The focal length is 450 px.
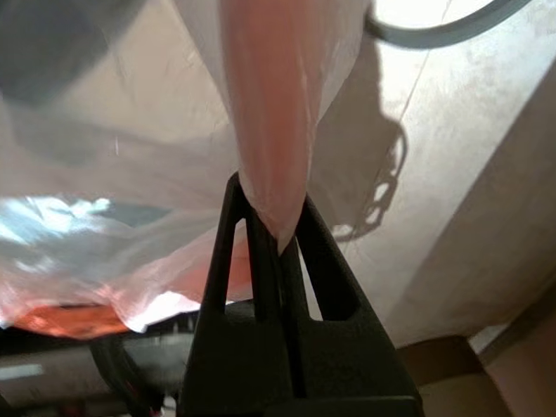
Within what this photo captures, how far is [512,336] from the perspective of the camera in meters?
1.139

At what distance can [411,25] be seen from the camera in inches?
18.91

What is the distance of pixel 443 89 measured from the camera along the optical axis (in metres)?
0.563

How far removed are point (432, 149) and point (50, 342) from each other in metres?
0.523

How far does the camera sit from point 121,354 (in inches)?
13.55

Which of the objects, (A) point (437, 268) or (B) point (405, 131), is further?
(A) point (437, 268)

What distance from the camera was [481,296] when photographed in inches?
39.96

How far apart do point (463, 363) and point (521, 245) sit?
35.0 cm

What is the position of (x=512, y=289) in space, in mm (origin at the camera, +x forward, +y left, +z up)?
(1017, -489, -170)

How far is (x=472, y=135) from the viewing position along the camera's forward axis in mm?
637

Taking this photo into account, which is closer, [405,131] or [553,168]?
[405,131]

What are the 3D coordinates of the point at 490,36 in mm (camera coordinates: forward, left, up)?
(518, -230, 188)

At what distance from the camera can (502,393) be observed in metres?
1.162

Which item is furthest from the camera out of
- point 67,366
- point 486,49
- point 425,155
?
point 425,155

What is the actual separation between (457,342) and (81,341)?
1.002m

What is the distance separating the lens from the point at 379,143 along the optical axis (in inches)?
23.97

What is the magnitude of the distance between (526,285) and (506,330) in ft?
0.620

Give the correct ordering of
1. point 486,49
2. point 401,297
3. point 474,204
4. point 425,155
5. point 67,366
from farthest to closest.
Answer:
point 401,297 → point 474,204 → point 425,155 → point 486,49 → point 67,366

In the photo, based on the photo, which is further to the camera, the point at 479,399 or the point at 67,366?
the point at 479,399

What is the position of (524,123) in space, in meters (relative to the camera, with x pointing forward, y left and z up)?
(0.641, -0.325, 0.114)

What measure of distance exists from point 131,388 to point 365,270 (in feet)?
1.762

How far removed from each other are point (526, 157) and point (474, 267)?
0.927 ft

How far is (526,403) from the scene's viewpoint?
1.114m
